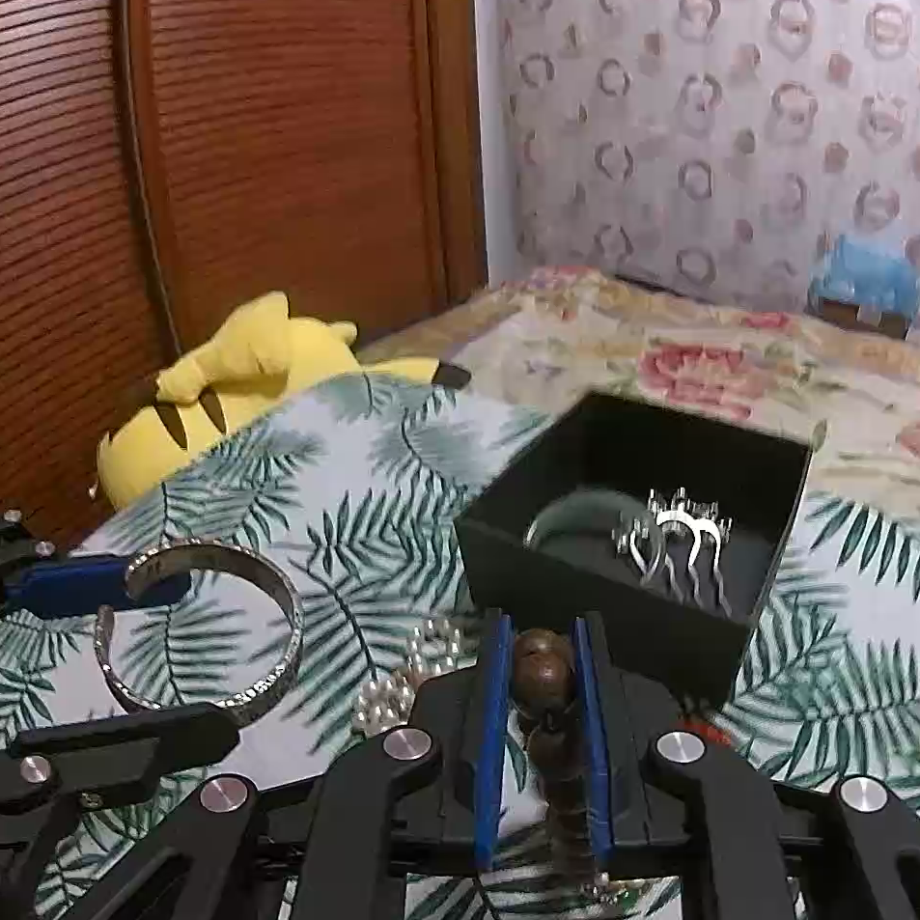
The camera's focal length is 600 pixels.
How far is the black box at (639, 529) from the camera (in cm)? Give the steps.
True size: about 14.4 cm
Edge pixels: (497, 476), (771, 580)
Size in the image = sqrt((771 - 497)^2 + (580 - 476)^2) = 293 px
Depth = focal length * true size / size in the image = 600 * 14.4 / 293 = 29.5 cm
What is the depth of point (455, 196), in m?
1.350
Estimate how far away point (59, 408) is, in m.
0.705
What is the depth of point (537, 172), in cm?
209.2
